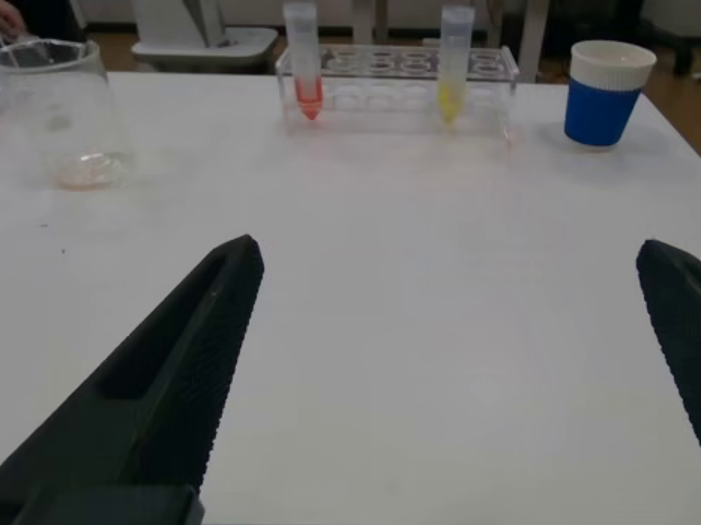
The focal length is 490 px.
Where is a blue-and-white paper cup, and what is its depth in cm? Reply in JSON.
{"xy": [613, 65], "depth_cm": 43.9}
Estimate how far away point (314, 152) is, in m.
0.495
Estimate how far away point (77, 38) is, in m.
2.477
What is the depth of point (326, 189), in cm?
44.4
